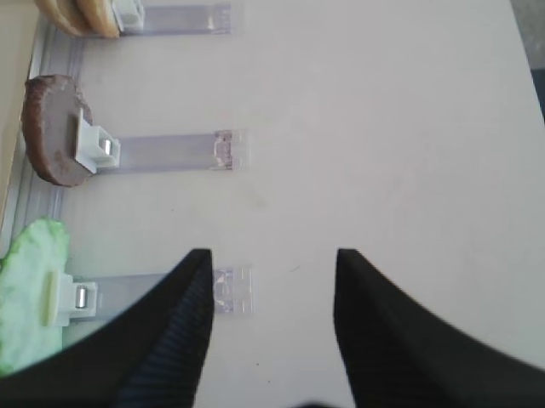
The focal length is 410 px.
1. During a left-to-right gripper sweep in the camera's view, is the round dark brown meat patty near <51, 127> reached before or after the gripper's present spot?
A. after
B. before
B.
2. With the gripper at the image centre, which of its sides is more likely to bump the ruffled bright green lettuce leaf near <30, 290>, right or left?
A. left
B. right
A.
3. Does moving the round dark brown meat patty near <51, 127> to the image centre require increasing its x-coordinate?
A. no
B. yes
B.
